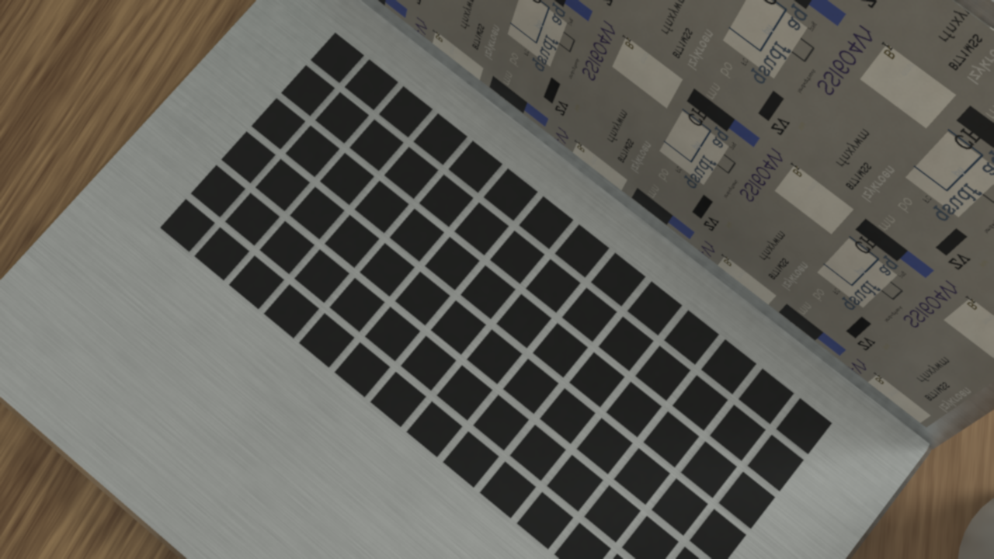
The distance separating the laptop seen at (527, 280) and point (33, 126) is roughly 223 millimeters.
Measured from the camera, the laptop seen at (527, 280) is 569 millimeters away.
Point (762, 128) has a depth from the camera of 483 millimeters.
The z-distance from the camera to point (856, 206) is 481 millimeters.
In this image, the depth of point (75, 21) is roughly 605 millimeters.
In camera coordinates, point (33, 126) has a depth of 595 millimeters.
Straight-line distance, point (710, 421) to point (75, 21): 323 millimeters.
